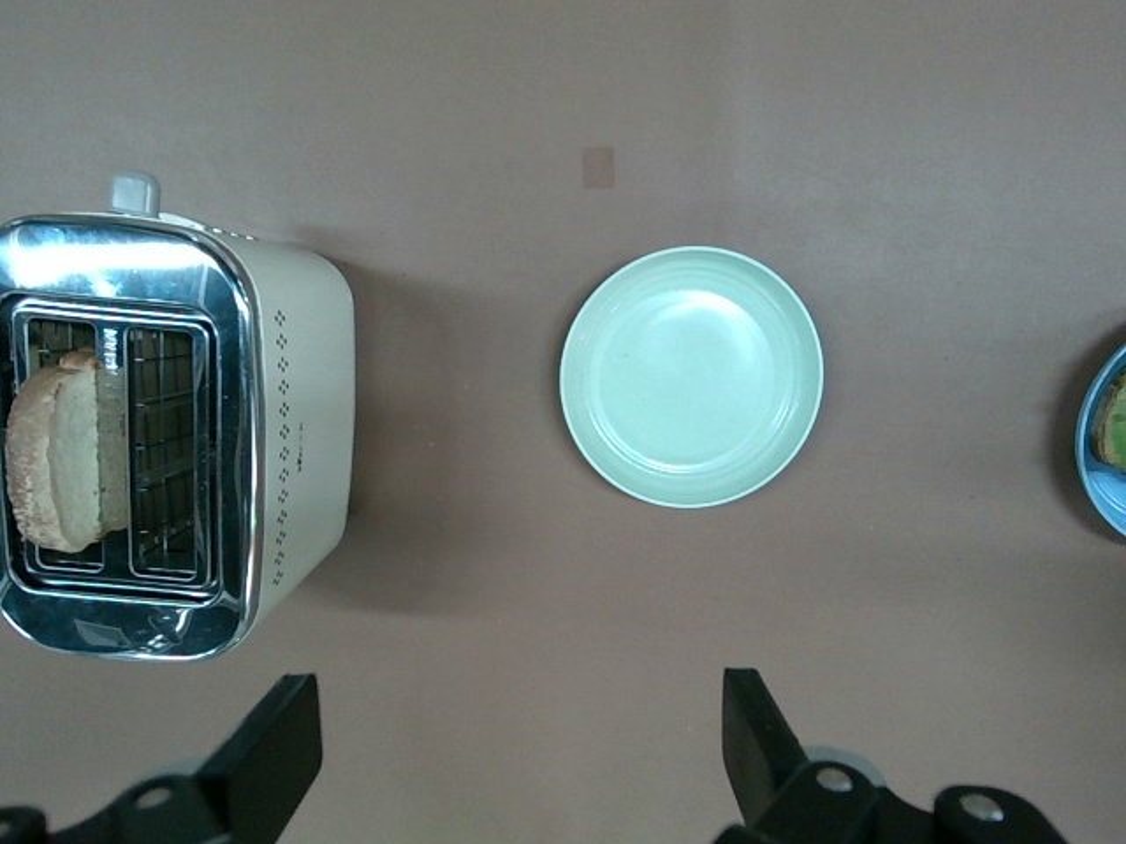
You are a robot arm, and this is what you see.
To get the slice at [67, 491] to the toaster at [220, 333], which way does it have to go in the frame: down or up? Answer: up
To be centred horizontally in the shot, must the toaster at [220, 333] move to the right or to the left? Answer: right
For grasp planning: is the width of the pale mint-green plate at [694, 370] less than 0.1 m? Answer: nope
